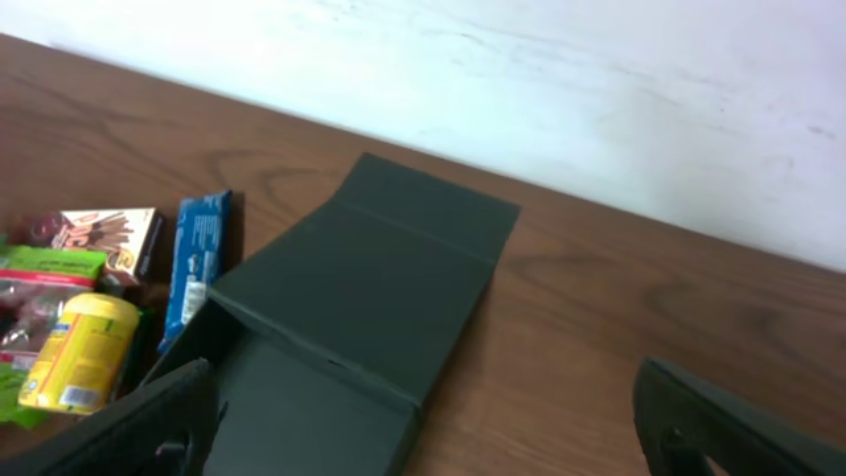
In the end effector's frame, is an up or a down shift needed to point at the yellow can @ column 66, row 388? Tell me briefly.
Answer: It's down in the gripper's frame.
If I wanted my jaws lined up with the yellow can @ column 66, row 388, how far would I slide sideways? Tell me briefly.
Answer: Roughly 287 millimetres left for the yellow can.
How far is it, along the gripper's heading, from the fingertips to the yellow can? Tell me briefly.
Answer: About 188 millimetres.
